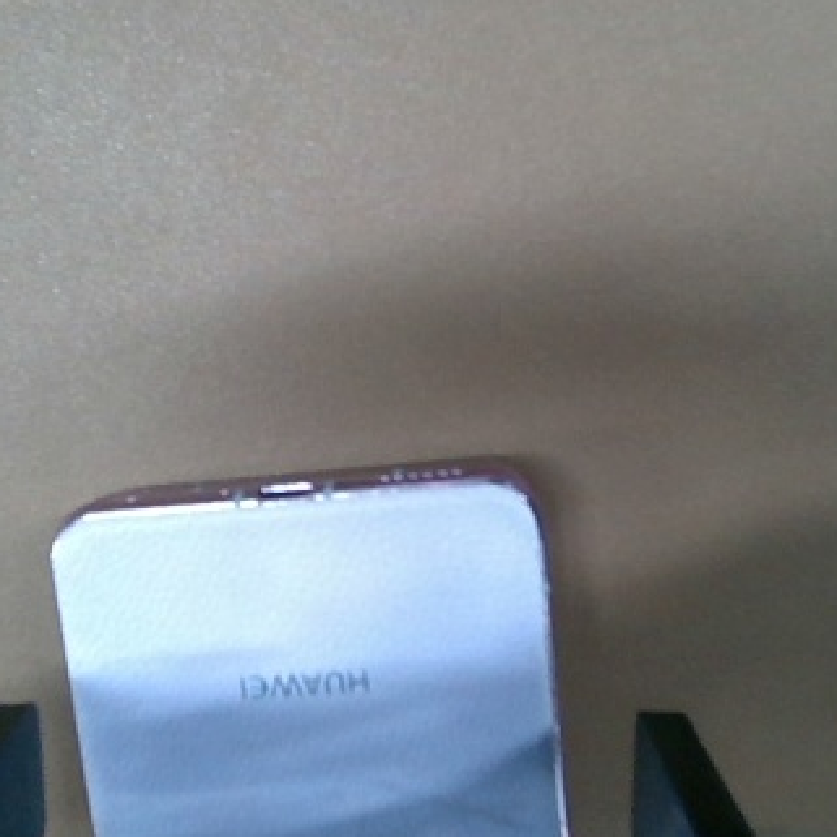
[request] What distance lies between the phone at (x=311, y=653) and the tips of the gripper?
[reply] Distance is 2.4 cm.
